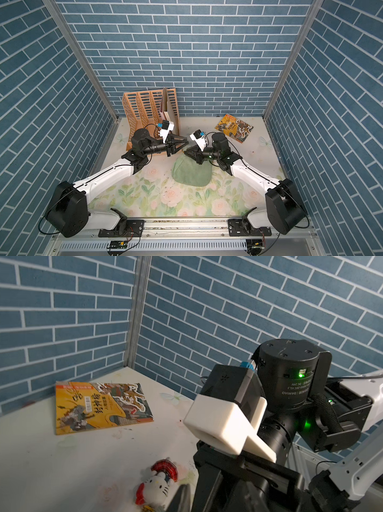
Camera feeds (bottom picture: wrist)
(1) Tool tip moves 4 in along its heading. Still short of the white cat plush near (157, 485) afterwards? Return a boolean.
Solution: true
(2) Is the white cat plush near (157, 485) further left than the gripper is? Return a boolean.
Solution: true
